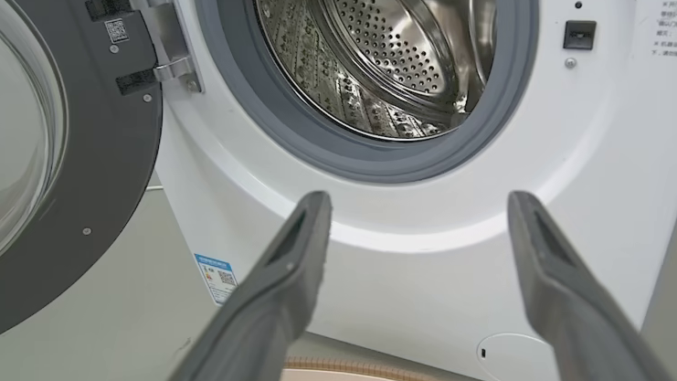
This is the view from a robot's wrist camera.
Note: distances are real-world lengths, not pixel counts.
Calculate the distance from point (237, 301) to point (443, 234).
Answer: around 42.4 centimeters
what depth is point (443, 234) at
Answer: around 48.8 centimeters
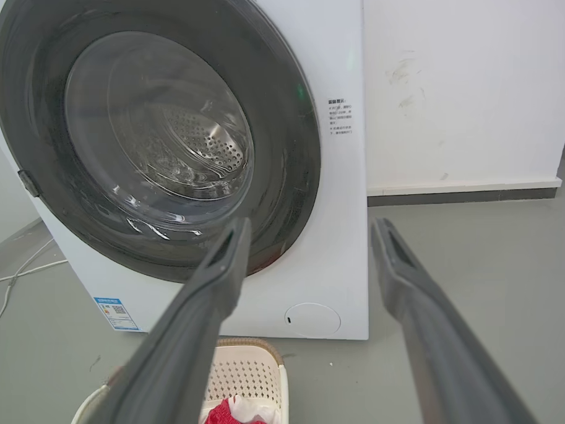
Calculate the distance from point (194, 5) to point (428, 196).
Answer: around 96.3 centimeters
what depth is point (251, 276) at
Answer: around 58.7 centimeters
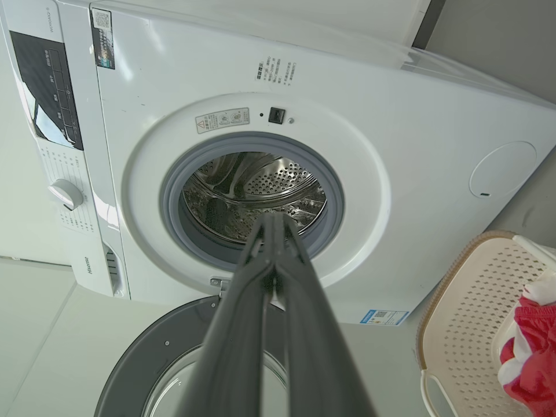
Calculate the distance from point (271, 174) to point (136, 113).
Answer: around 56.8 centimeters
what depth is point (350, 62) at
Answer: around 36.3 centimeters
